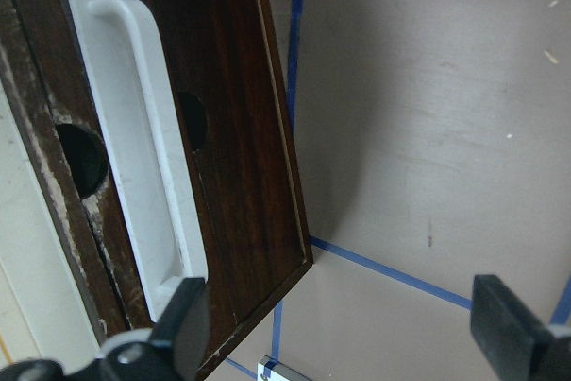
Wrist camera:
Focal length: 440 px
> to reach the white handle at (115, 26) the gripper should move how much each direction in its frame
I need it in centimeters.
10.8 cm to the left, 9.8 cm up, 7.8 cm forward
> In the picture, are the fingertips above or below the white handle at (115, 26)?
below
